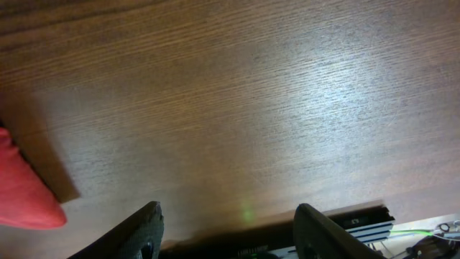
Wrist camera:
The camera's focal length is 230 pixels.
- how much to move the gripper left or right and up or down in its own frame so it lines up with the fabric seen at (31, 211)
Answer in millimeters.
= left: 194 / down: 97
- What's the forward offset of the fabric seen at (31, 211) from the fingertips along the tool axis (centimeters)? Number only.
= 10.0
